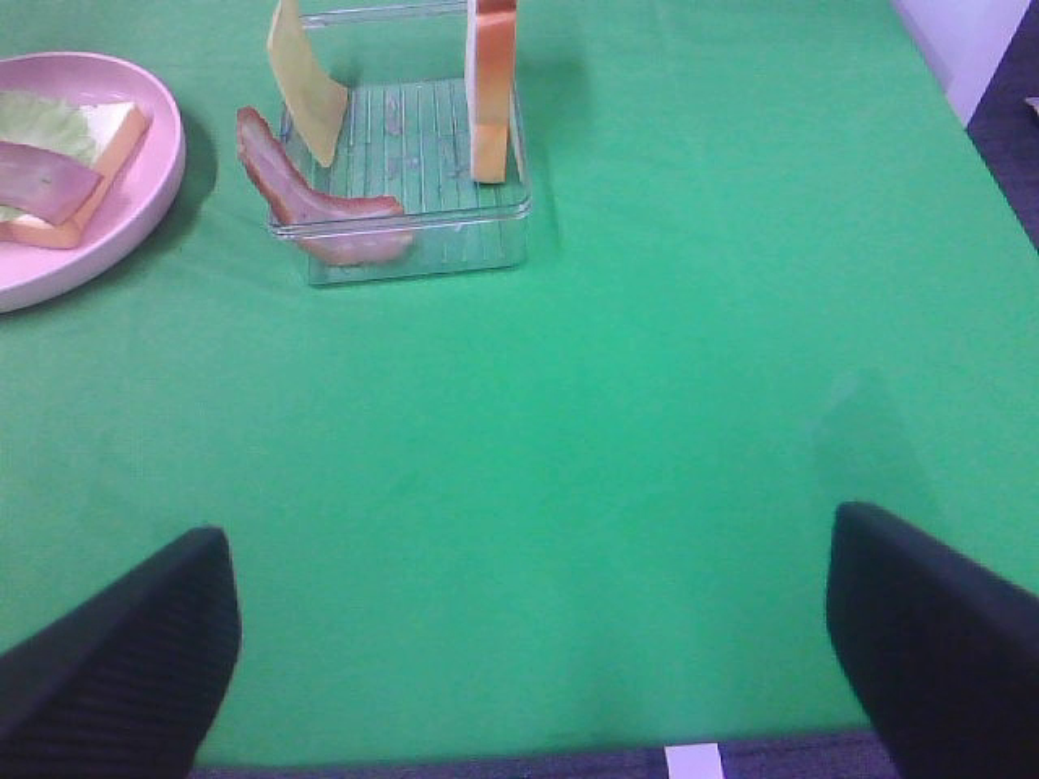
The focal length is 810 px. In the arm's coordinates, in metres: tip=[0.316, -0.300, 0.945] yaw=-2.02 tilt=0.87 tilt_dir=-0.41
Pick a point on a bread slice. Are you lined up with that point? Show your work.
Bread slice: at (492, 28)
Going straight down, the gripper lands at: (530, 715)
Gap right in the picture ≈ -0.016 m
Gap up in the picture ≈ 0.307 m
Picture right, in the arm's axes = (cos(yaw), sin(yaw)) = (cos(-2.02), sin(-2.02)) = (-0.434, -0.901)
Picture up, in the arm's axes = (-sin(yaw), cos(yaw)) = (0.901, -0.434)
Move = gap right × picture right + gap up × picture up = -0.016 × (-0.434, -0.901) + 0.307 × (0.901, -0.434) = (0.284, -0.119) m
Goal = tip + move = (0.316, -0.300) + (0.284, -0.119) = (0.600, -0.419) m
Length of the move = √(0.284² + (-0.119)²) = 0.308 m
Lined up (within 0.02 m)? 0.308 ≥ 0.02, so no
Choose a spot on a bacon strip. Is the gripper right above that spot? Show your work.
Bacon strip: at (44, 185)
Going straight down, the gripper lands at: (530, 715)
Gap right in the picture ≈ -0.263 m
Gap up in the picture ≈ 0.269 m
Picture right, in the arm's axes = (cos(yaw), sin(yaw)) = (cos(-2.02), sin(-2.02)) = (-0.434, -0.901)
Picture up, in the arm's axes = (-sin(yaw), cos(yaw)) = (0.901, -0.434)
Move = gap right × picture right + gap up × picture up = -0.263 × (-0.434, -0.901) + 0.269 × (0.901, -0.434) = (0.357, 0.120) m
Goal = tip + move = (0.316, -0.300) + (0.357, 0.120) = (0.673, -0.180) m
Length of the move = √(0.357² + 0.120²) = 0.377 m
Lined up (within 0.02 m)? 0.377 ≥ 0.02, so no
